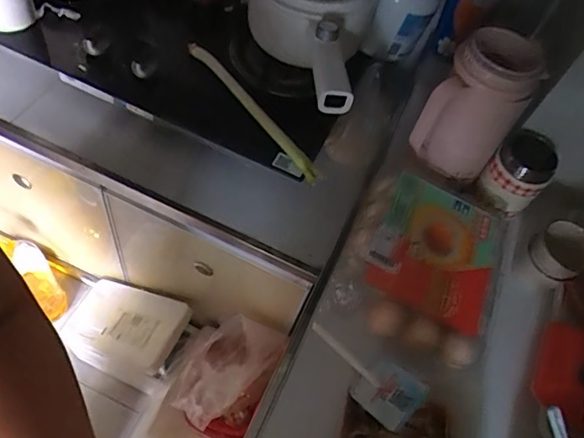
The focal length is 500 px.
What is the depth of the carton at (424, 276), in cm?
63.4
